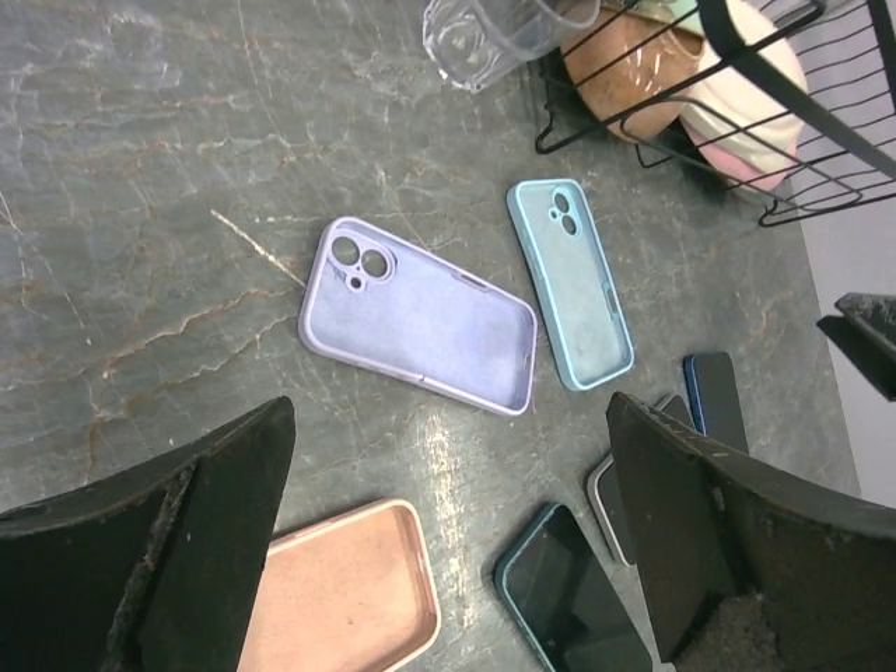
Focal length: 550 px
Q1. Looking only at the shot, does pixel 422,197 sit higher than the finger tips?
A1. Yes

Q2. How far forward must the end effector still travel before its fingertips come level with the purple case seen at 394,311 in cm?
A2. 12.6 centimeters

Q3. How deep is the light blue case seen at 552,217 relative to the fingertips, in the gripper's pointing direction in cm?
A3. 24.7 centimeters

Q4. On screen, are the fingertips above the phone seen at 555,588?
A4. Yes

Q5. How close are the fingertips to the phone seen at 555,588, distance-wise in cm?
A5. 22.9 centimeters

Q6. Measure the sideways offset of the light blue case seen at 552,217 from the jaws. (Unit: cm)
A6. Right by 7.3 centimeters

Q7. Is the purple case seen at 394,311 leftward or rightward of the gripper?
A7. Left

